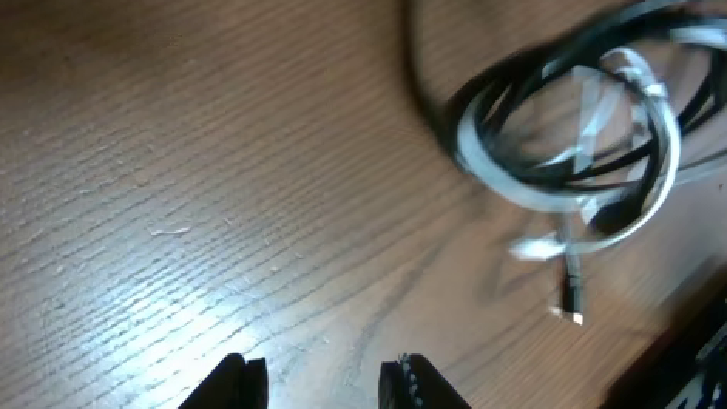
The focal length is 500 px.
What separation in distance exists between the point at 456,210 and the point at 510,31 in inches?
3.64

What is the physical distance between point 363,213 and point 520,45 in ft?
0.395

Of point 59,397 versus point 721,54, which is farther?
point 59,397

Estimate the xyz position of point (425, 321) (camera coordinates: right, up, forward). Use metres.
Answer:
(0.031, -0.060, 0.261)

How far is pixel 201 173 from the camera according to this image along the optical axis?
184 millimetres

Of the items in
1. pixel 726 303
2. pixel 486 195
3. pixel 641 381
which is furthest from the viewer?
pixel 726 303

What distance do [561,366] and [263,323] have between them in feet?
0.718

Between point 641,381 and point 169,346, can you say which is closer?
point 169,346

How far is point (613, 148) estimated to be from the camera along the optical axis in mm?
314

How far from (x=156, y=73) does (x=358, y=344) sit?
0.150 meters

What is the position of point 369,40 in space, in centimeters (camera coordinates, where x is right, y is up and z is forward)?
(0.2, 6.9, 21.1)

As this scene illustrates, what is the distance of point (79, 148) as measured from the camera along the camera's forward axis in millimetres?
160

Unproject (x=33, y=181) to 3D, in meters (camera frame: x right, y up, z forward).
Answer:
(-0.107, 0.007, 0.154)

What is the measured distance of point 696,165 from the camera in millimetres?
376

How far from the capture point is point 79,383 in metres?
0.174

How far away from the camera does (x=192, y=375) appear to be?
0.197m

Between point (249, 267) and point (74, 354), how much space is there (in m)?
0.070

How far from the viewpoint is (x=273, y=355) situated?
216 millimetres

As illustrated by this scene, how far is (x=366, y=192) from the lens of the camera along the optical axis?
0.225 metres

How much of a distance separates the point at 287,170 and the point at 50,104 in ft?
0.286

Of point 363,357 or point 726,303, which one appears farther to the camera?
point 726,303

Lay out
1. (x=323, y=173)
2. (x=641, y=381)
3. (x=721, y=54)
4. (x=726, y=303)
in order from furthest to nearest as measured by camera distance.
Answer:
(x=726, y=303) > (x=641, y=381) > (x=323, y=173) > (x=721, y=54)

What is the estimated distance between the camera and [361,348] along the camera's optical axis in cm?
24.2
